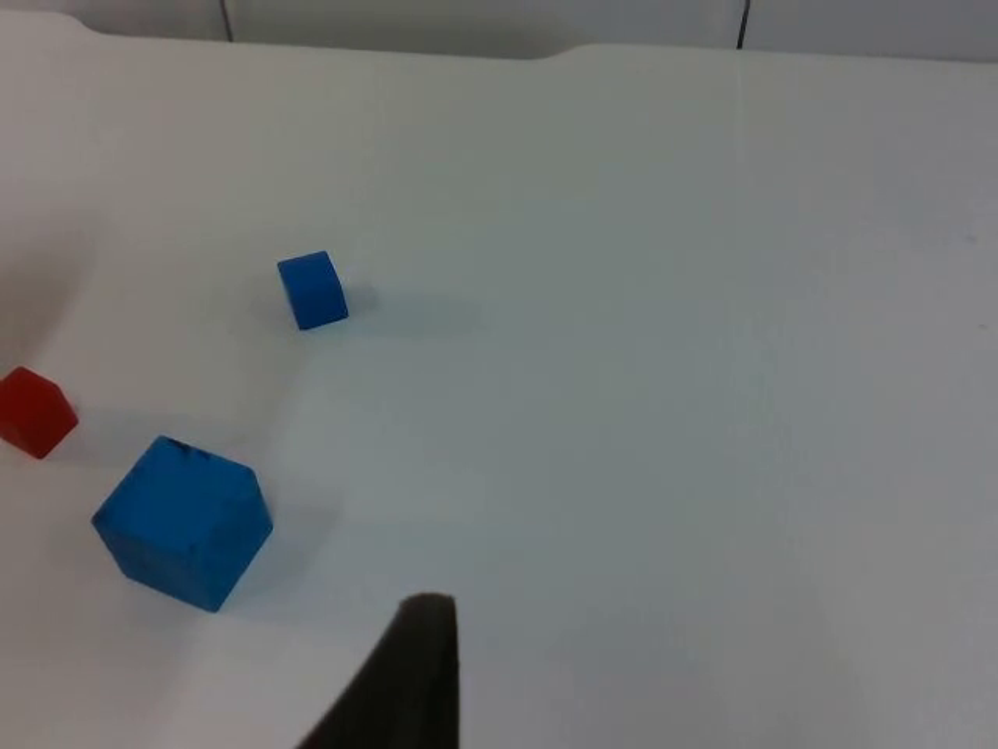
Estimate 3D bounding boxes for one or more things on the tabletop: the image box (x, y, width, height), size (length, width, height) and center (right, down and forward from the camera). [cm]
- small blue cube: [92, 437, 181, 175], [5.1, 5.1, 4.9], [-13.6, 6.9, 42.0] cm
- small blue cube: [278, 251, 70, 78], [3.0, 2.4, 3.0], [-10.4, -4.5, 53.3] cm

